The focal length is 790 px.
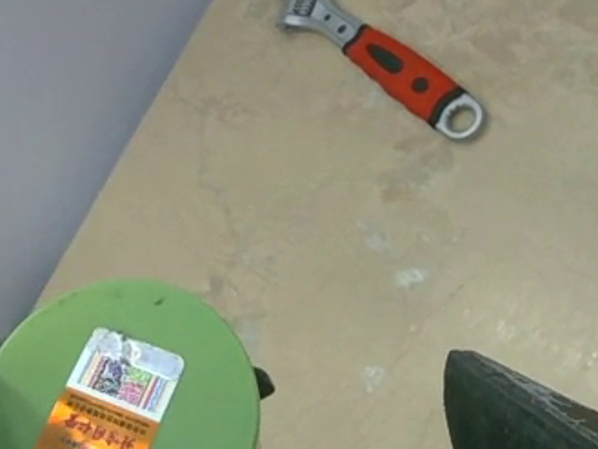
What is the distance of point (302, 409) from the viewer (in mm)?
553

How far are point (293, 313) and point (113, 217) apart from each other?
22.5 cm

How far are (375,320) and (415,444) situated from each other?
0.083 metres

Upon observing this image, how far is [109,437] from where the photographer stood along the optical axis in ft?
0.409

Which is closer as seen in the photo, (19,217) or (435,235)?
(435,235)

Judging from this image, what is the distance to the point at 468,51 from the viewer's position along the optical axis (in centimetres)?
56.6

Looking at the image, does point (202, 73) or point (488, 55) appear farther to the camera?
point (202, 73)

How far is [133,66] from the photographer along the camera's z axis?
2.396ft

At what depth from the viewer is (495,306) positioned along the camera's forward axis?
50.3 cm

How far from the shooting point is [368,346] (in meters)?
0.542

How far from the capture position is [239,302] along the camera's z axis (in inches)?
24.04

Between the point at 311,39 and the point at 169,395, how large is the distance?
1.811ft

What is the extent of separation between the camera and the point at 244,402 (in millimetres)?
130

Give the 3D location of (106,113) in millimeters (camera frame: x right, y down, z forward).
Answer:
(-183, -105, 732)

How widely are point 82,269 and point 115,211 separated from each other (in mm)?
62

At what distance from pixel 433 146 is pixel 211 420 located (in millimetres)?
452

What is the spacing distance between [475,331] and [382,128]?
166 millimetres

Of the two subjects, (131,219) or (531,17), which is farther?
(131,219)

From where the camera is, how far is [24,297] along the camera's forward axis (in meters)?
0.759

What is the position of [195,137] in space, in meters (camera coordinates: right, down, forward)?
(-0.092, -0.077, 0.690)

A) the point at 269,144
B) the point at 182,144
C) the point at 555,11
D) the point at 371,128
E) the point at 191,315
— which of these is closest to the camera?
the point at 191,315

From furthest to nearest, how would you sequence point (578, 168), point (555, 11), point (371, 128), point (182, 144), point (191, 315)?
1. point (182, 144)
2. point (371, 128)
3. point (555, 11)
4. point (578, 168)
5. point (191, 315)

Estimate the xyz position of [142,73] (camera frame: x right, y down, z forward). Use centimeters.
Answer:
(-15.1, -14.5, 74.1)
